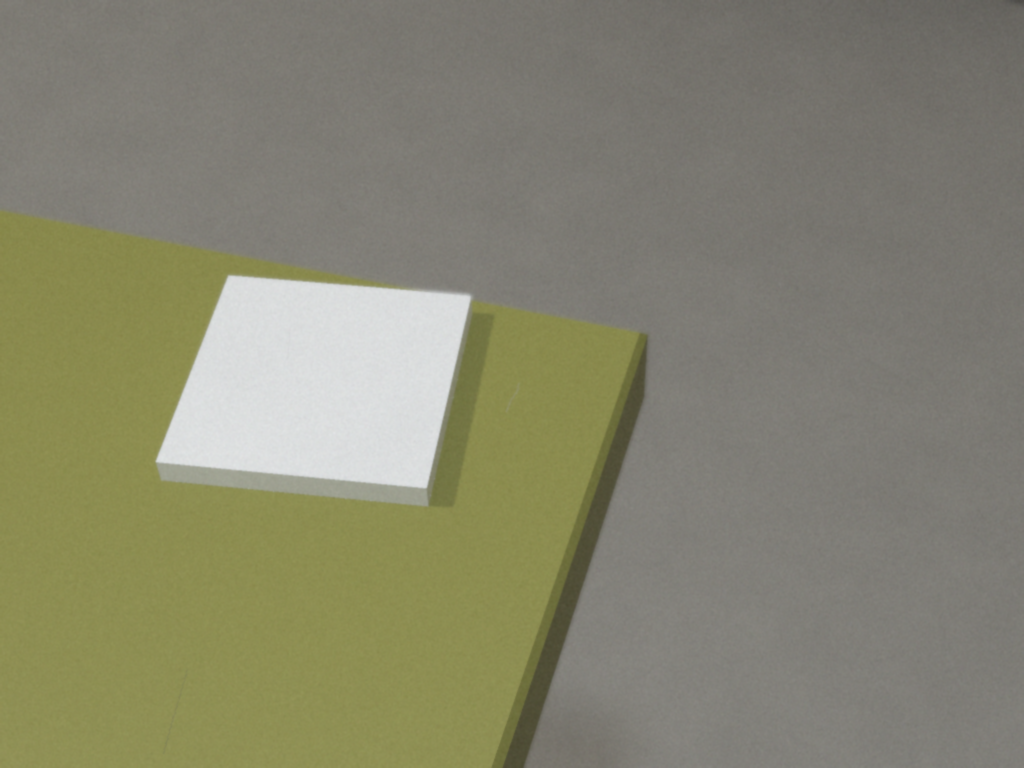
[INFO] depth to the tile located at (320,391): 0.41 m
[INFO] the tile located at (320,391) physical width: 0.07 m
